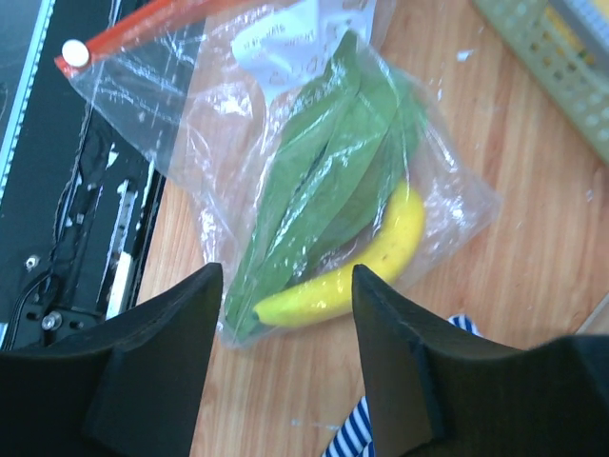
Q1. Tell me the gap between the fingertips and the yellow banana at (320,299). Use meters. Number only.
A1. 0.10

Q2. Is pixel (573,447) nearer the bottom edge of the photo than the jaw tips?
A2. yes

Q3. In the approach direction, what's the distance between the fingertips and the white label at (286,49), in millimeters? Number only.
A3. 158

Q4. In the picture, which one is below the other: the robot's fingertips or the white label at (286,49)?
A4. the robot's fingertips

